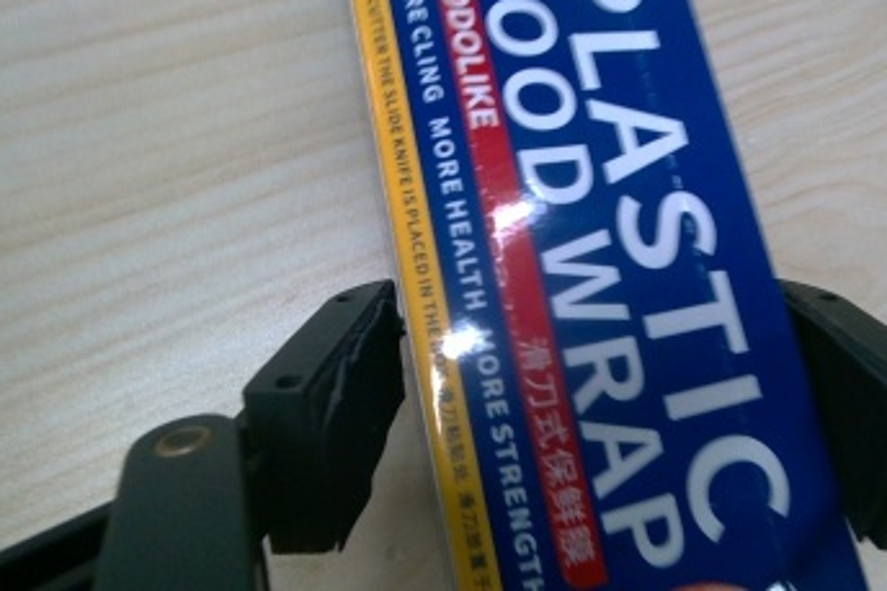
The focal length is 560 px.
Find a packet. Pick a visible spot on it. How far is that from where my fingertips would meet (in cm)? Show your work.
Where the fingertips would meet: pixel (574, 318), depth ≈ 11.4 cm
Packet: pixel (633, 476), depth ≈ 8.0 cm
Ahead = object depth − fingertip depth = 8.0 − 11.4 = -3.4 cm
Right of the fingertips ≈ 0.6 cm
Down from the fingertips ≈ 2.0 cm
Distance = √(ahead² + right² + down²) = √((-3.4)² + 0.6² + 2.0²) = 4.0 cm
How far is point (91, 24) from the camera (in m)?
0.12
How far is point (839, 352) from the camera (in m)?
0.07
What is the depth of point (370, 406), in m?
0.08
